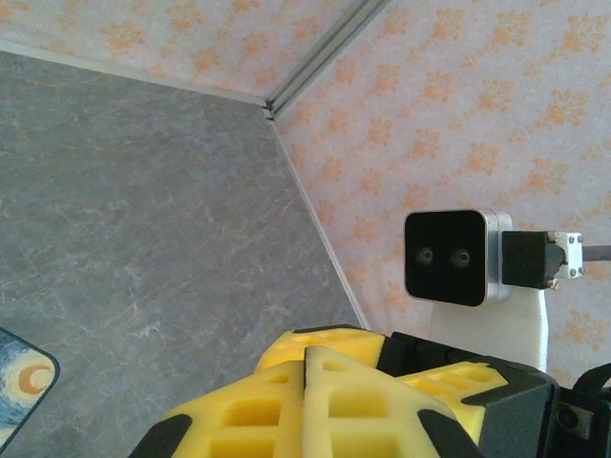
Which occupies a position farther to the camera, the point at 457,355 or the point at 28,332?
the point at 28,332

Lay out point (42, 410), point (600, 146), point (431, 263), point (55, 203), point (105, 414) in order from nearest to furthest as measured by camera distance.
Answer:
point (431, 263)
point (42, 410)
point (105, 414)
point (55, 203)
point (600, 146)

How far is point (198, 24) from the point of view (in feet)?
1.887

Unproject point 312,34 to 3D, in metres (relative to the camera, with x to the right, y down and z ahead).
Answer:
(0.022, -0.368, 0.704)

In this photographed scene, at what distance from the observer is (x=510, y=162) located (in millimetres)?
560

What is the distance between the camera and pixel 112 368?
1.198ft

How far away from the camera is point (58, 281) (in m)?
0.369

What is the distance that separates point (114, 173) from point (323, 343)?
1.369 feet

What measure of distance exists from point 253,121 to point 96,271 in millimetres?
427

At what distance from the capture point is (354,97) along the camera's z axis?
0.717 metres

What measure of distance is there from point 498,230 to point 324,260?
51.5 cm

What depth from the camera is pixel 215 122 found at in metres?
0.642

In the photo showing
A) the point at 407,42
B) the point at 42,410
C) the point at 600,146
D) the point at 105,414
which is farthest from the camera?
the point at 407,42

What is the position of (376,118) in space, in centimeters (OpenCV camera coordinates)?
(14.0, -20.6, 69.4)

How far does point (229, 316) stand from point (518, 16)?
583 mm

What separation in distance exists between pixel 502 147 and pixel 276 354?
1.853ft

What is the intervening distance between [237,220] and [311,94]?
36.1 centimetres

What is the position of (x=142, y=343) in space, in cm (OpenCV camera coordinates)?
(-16.8, 12.0, 39.6)

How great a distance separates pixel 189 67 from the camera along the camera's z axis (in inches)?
25.39

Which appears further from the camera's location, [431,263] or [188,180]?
[188,180]

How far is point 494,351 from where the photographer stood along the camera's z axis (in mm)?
160

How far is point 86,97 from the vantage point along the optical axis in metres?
0.490

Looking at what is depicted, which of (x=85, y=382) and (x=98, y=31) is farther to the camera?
(x=98, y=31)
